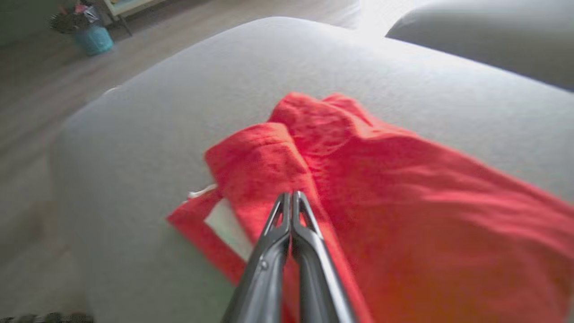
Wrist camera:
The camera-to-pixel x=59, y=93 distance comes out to 121.6 cm.
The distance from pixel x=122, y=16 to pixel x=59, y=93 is 73.4 cm.
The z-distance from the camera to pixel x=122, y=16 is 150.5 cm.
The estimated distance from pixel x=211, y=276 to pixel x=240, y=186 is 7.3 cm.
